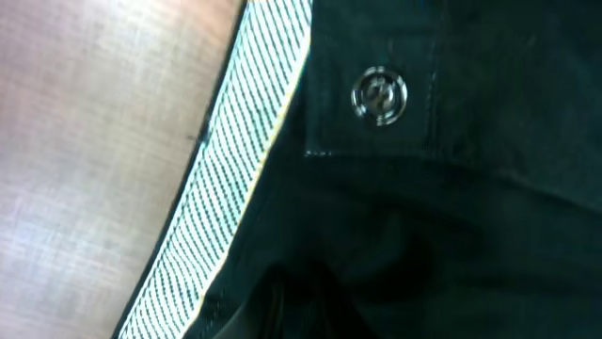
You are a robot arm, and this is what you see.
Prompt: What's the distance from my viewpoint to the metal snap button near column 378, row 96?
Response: 9.0 cm.

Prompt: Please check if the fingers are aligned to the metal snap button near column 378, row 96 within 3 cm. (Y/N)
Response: N.

